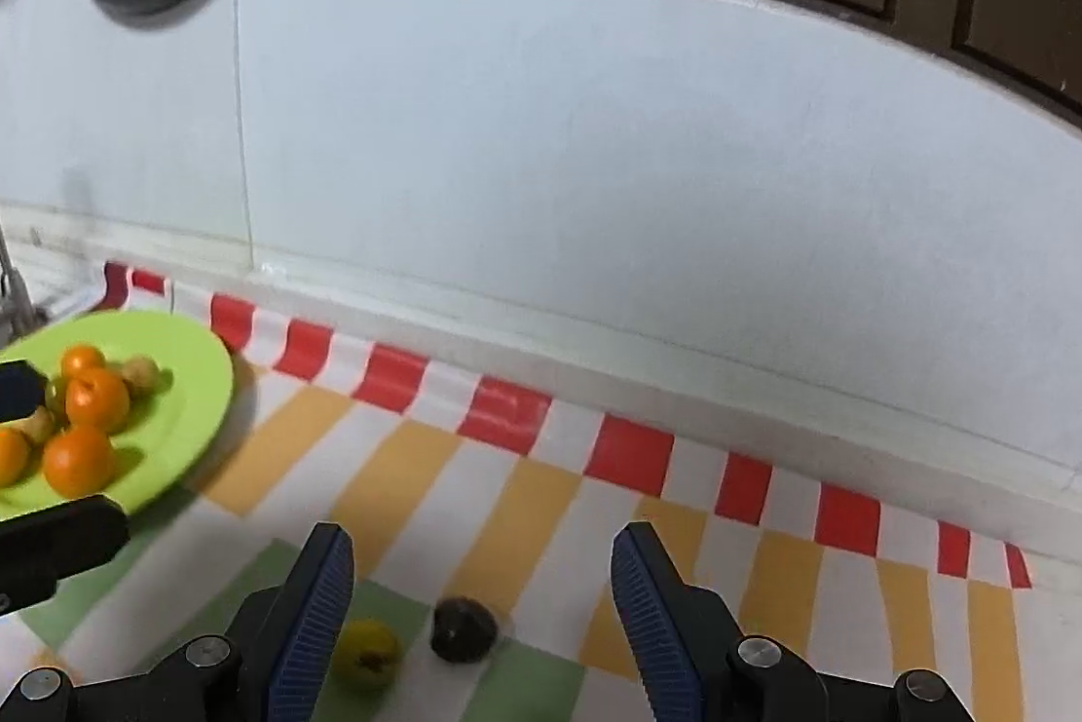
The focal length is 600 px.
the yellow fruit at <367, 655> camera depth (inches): 7.8
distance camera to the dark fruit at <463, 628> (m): 0.212
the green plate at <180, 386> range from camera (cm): 33.2
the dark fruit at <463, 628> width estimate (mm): 26
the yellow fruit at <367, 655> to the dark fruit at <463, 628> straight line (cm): 3.7
